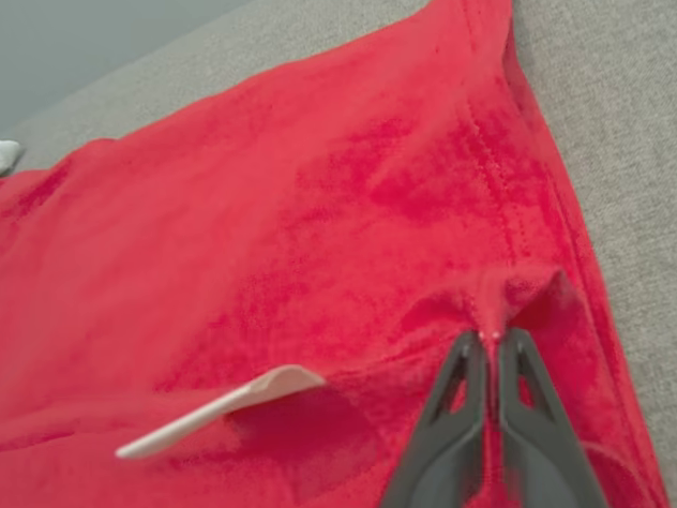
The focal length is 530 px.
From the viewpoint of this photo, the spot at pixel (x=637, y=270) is 12.2 cm away.
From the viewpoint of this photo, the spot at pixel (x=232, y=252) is 18.0 cm away.
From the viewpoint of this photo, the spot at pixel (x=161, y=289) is 19.2 cm away.
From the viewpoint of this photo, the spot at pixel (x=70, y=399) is 18.6 cm away.
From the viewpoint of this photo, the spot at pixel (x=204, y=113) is 23.6 cm away.
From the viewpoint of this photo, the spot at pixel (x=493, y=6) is 18.1 cm away.
